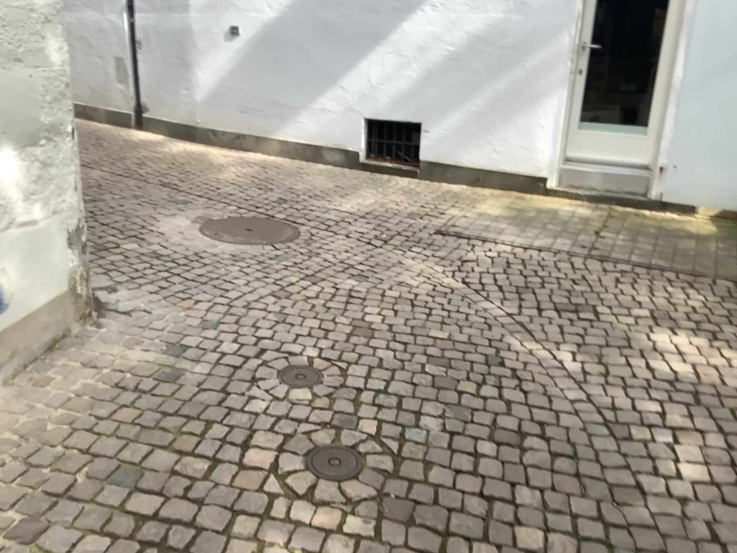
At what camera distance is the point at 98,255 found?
3.99 meters

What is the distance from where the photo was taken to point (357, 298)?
3752 millimetres

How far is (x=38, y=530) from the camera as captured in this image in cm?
187

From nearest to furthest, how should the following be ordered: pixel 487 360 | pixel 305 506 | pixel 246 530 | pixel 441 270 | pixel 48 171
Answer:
pixel 246 530 → pixel 305 506 → pixel 48 171 → pixel 487 360 → pixel 441 270

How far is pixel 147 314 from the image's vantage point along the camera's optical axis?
3.29 meters

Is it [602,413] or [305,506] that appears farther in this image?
[602,413]

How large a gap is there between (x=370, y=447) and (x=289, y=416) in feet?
1.17

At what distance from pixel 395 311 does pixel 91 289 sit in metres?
1.63

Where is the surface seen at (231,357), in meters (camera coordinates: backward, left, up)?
(-2.94, 0.62, -0.36)

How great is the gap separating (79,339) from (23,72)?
3.84 ft

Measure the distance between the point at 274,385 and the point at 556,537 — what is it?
125 centimetres

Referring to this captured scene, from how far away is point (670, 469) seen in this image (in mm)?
2404

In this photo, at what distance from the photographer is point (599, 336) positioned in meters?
3.46

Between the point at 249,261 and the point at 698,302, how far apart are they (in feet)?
9.00

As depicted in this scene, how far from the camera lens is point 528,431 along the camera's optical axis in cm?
257

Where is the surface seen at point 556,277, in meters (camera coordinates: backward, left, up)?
(-4.26, -1.21, -0.01)

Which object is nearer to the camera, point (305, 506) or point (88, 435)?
point (305, 506)

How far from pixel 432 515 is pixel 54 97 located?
85.9 inches

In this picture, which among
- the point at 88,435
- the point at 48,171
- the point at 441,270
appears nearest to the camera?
the point at 88,435

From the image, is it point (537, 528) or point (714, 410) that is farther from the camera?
point (714, 410)

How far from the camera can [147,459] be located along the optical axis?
2213mm

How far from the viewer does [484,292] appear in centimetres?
399

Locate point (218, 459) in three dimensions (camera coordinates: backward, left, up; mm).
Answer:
(-2244, 514, -629)
